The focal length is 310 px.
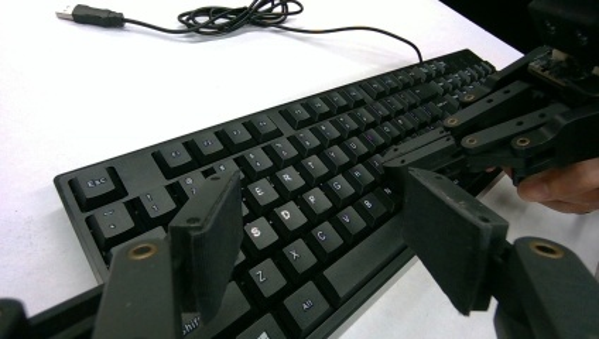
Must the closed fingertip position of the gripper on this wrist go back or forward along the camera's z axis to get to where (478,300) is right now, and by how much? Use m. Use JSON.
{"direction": "back", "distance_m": 0.041}

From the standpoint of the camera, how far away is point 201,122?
0.690ft

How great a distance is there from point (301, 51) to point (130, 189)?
219 millimetres

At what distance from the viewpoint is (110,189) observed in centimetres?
14.0

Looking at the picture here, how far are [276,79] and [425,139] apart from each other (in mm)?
136

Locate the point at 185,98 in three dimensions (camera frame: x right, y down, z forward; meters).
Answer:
(-0.082, -0.052, 0.220)

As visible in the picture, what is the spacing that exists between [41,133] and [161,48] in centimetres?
11.4

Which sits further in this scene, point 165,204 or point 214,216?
point 165,204

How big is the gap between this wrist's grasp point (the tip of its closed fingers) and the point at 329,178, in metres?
0.075

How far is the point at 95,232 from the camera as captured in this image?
0.428 ft

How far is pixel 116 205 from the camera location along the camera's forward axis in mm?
137

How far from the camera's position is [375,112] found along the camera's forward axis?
0.769 feet

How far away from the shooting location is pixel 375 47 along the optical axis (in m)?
0.353

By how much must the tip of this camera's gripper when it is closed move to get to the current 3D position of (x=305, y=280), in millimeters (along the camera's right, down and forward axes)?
(-7, 45, 32)

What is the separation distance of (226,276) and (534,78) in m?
0.203

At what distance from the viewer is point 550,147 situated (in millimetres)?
153

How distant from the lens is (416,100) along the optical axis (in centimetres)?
26.2

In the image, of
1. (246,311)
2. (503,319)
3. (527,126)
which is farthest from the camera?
(527,126)

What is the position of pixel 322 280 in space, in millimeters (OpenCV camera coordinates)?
(11, 52, 145)

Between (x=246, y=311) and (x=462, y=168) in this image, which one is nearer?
(x=246, y=311)

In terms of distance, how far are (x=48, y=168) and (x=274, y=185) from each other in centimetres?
11.9

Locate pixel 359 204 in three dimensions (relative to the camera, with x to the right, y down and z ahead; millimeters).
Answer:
(35, 20, 178)

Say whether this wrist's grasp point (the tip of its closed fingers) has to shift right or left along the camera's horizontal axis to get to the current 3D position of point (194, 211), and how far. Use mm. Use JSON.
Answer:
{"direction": "left", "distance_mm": 36}

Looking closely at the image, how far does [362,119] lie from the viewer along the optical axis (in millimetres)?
224

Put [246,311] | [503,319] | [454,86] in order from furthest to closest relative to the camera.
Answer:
[454,86]
[246,311]
[503,319]

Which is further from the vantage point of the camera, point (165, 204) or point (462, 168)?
point (462, 168)

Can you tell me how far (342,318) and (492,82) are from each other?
0.170 meters
